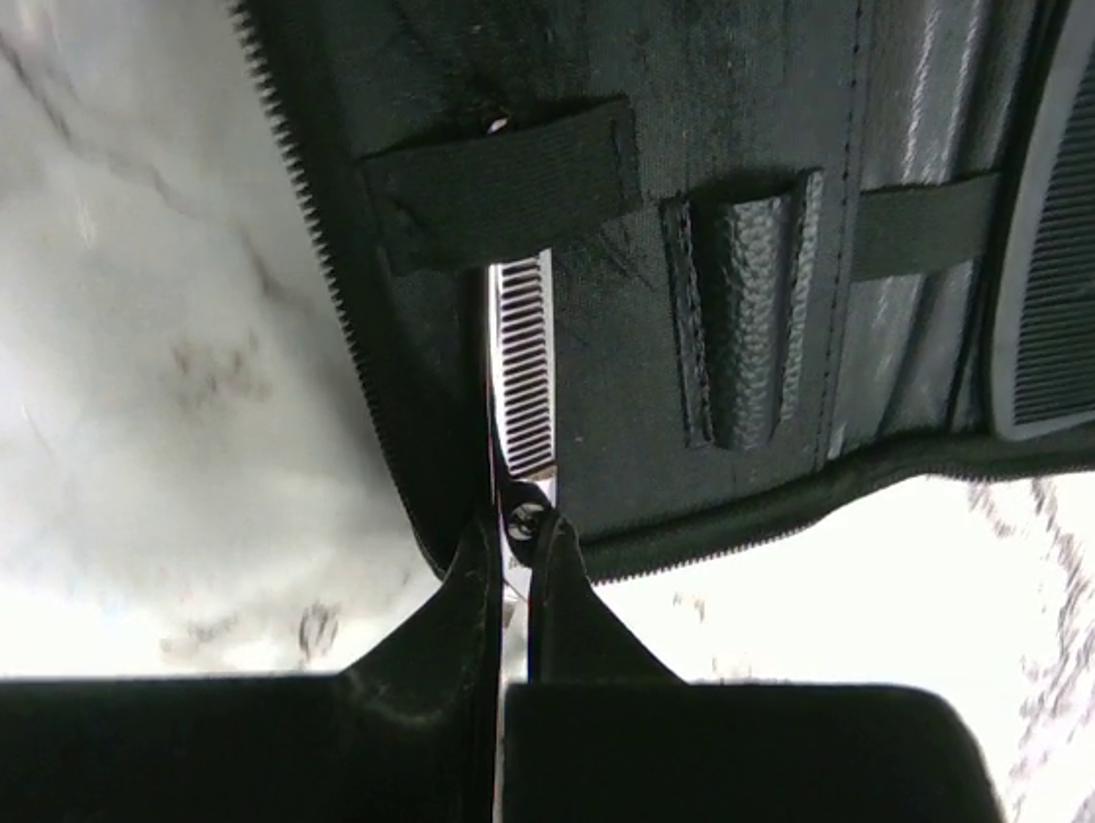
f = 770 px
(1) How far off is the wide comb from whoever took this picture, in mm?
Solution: 156 millimeters
